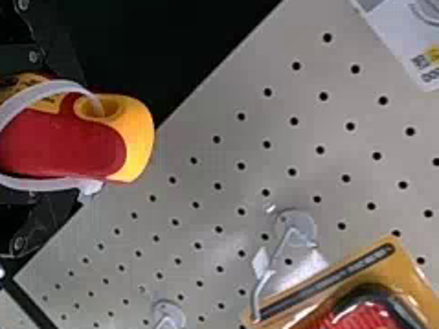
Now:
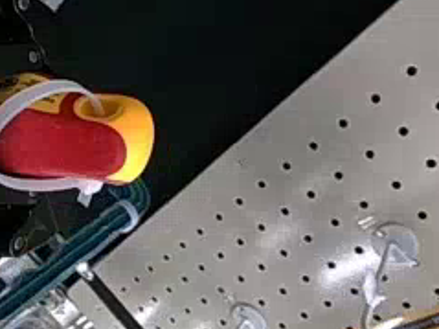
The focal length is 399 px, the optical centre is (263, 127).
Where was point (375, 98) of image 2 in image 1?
[267, 92]
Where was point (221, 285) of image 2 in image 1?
[141, 284]
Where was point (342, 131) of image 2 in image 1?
[241, 124]
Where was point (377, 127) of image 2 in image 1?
[271, 119]
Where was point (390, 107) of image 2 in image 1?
[281, 99]
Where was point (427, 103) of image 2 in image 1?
[311, 95]
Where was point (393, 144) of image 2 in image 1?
[287, 134]
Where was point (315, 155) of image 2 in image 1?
[218, 148]
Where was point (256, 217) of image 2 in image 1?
[169, 213]
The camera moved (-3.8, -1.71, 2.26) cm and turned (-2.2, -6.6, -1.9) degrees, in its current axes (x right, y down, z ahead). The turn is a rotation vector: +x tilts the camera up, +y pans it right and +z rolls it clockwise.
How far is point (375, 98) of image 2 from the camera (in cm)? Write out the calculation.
Same point in image 1: (267, 92)
Lens distortion: small
Corrected for the turn = (267, 92) rotated by (2.2, 6.6, 1.9) degrees = (315, 77)
Shift in x = 315 - 375 = -60 px
Pixels from centre = 315 - 263 = 52 px
Depth = (focal length * move right - pixels from centre * move ahead) / shift = (399 * (-3.8) - 52 * 2.26) / (-60) = (-1516.2 - 117.52) / (-60) = -1633.72 / (-60) = 27.2 cm
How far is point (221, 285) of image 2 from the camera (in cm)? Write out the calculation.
Same point in image 1: (141, 284)
Lens distortion: small
Corrected for the turn = (141, 284) rotated by (2.2, 6.6, 1.9) degrees = (186, 259)
Shift in x = 186 - 221 = -35 px
Pixels from centre = 186 - 263 = -77 px
Depth = (focal length * move right - pixels from centre * move ahead) / shift = (399 * (-3.8) - (-77) * 2.26) / (-35) = (-1516.2 - (-174.02)) / (-35) = -1342.18 / (-35) = 38.3 cm
